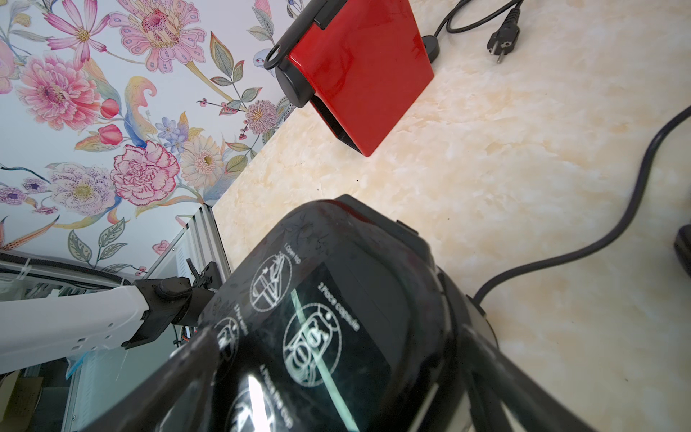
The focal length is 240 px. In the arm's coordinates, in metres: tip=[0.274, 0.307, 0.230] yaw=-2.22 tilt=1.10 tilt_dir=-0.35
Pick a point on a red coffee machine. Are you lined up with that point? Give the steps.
Red coffee machine: at (354, 75)
Where the gripper would land, going straight down: (339, 344)
Error right in the picture ≈ -0.030 m, ignoring height (the point only appears right of the landing spot because of the viewpoint)
Error up in the picture ≈ 0.330 m
Picture right, in the arm's axes = (cos(yaw), sin(yaw)) = (cos(-2.22), sin(-2.22)) = (-0.605, -0.797)
Picture up, in the arm's axes = (-sin(yaw), cos(yaw)) = (0.797, -0.605)
Move = error right · picture right + error up · picture up = -0.030 · (-0.605, -0.797) + 0.330 · (0.797, -0.605) = (0.281, -0.176) m
Goal = tip + move = (0.274, 0.307) + (0.281, -0.176) = (0.555, 0.131) m
Length of the move = √(0.281² + (-0.176)²) = 0.332 m
Lined up (within 0.02 m)? 0.332 ≥ 0.02, so no
